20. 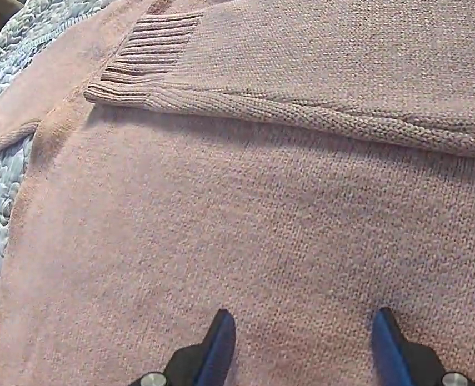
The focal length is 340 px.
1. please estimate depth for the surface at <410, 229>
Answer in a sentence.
I'd estimate 10.8 cm.
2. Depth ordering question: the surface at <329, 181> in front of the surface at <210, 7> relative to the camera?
Yes
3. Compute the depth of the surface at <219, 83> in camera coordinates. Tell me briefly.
Close to 18.5 cm.
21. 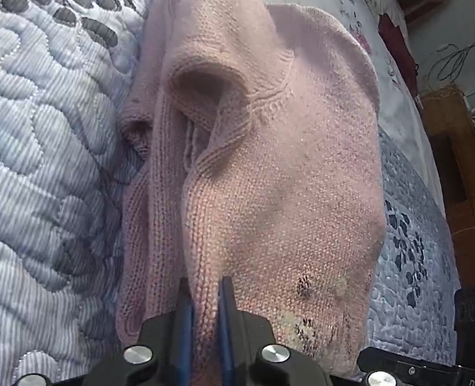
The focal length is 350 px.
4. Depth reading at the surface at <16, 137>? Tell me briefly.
Close to 11.6 cm.
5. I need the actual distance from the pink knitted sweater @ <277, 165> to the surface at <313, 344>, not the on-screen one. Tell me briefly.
Approximately 9.5 cm.
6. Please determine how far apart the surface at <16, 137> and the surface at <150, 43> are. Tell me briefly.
~10.8 cm
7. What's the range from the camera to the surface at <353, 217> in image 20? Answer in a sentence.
It's 12.1 cm away.
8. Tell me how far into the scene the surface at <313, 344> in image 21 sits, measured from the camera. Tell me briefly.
16.4 cm.
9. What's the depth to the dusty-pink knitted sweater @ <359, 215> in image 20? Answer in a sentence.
It's 12.0 cm away.
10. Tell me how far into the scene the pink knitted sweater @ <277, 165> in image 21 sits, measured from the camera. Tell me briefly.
17.9 cm, roughly.
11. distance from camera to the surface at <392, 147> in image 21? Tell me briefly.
Close to 64.3 cm.
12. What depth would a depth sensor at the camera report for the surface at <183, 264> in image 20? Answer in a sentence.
The surface at <183, 264> in image 20 sits about 15.2 cm away.
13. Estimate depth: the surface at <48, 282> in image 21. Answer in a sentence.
It's about 11.1 cm away.
